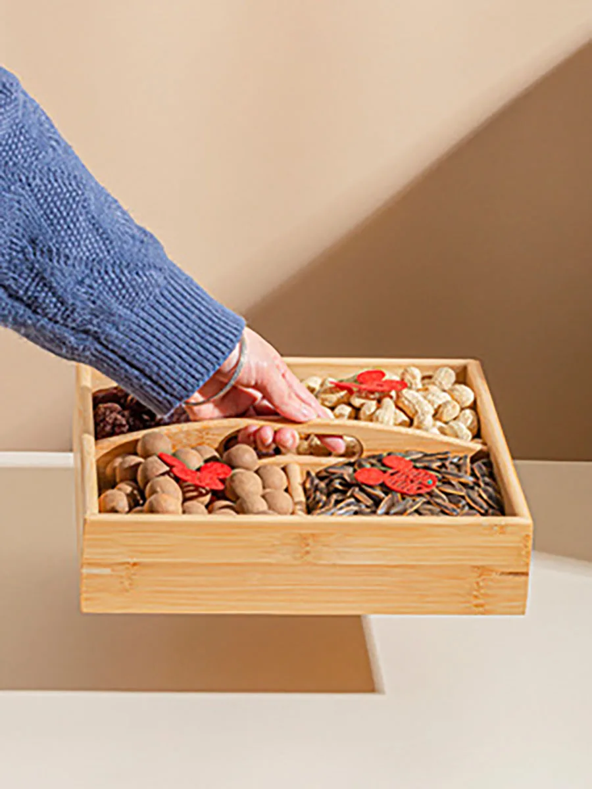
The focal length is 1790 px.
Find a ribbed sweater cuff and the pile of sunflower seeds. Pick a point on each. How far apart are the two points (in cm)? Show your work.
Ribbed sweater cuff: pixel (167, 343), depth ≈ 110.2 cm
Pile of sunflower seeds: pixel (378, 500), depth ≈ 113.4 cm
Gap in the image plane ≈ 16.4 cm
Depth gap = 113.4 − 110.2 = 3.2 cm
Total distance = √(gap in the image plane² + depth gap²) = √(16.4² + 3.2²) = 16.7 cm
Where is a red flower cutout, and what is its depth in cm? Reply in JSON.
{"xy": [398, 477], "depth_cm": 115.4}
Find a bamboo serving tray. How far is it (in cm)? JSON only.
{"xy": [304, 541], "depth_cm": 108.6}
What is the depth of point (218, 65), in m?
1.445
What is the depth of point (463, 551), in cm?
109.5
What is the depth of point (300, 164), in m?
1.486
